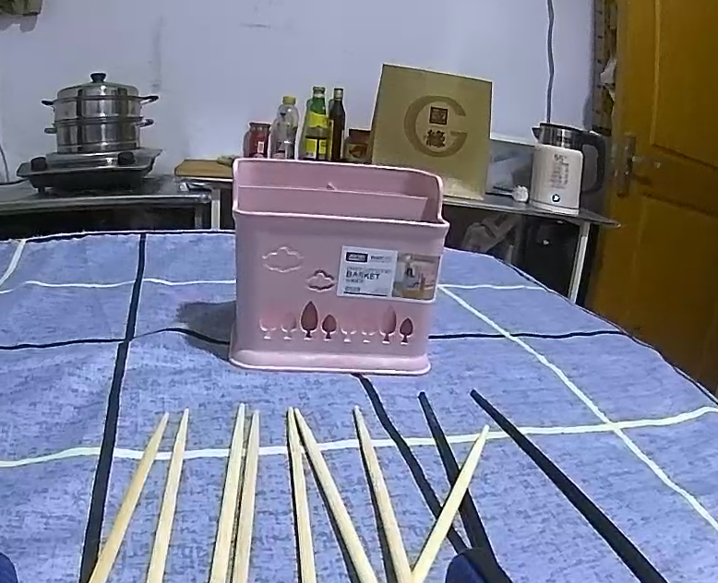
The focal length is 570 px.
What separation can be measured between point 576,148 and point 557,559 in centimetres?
142.2

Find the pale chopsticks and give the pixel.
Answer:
[241,558]

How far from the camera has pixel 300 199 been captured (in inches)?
16.06

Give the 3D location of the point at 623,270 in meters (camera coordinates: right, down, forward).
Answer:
(0.833, -0.096, 1.648)

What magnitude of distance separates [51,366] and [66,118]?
1.201m

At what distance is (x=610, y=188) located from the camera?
5.121 feet

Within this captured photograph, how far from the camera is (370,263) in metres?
0.383

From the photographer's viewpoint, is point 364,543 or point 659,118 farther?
point 659,118

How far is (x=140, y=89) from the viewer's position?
1.594 meters

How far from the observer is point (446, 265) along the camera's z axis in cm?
73.6

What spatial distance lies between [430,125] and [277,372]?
43.37 inches

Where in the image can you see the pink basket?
(338,267)

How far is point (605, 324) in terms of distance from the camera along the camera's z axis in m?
0.585

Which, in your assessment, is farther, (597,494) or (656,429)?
(656,429)

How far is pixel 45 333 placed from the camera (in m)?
0.402

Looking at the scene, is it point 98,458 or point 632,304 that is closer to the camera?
point 98,458

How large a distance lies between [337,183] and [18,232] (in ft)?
3.977

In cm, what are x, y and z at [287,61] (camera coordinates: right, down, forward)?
(-18.9, -72.5, 167.0)

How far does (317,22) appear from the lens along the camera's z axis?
1.655 m
